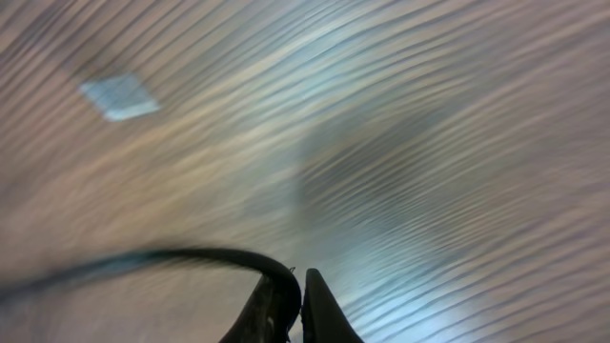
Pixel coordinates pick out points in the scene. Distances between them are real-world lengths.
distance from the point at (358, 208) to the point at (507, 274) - 4.1 inches
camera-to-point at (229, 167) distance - 8.1 inches
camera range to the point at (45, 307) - 9.6 inches
